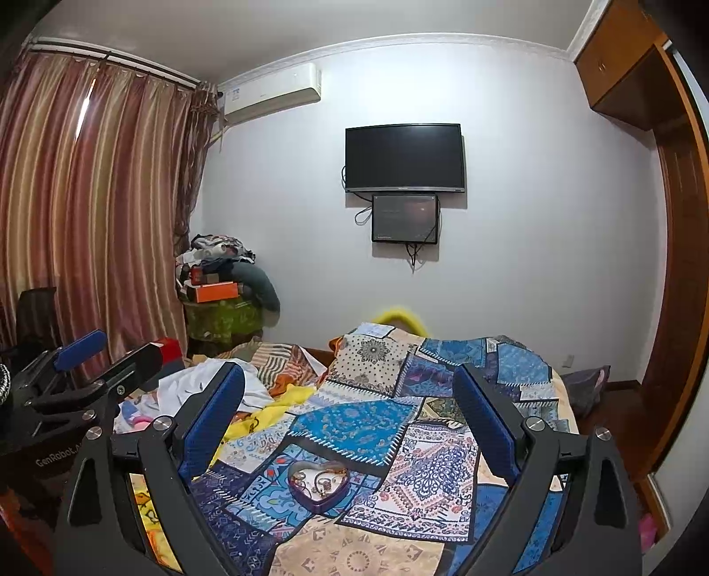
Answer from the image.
camera range to point [574, 225] (metres)	1.22
depth offset point [421, 94] relative to point [375, 407] (metres)	0.77
point [296, 87] distance from viewpoint (metres)	1.51
estimated 3D distance, point [421, 94] to point [325, 270] (metres)	1.38
viewer distance to point [514, 132] (metres)	1.25
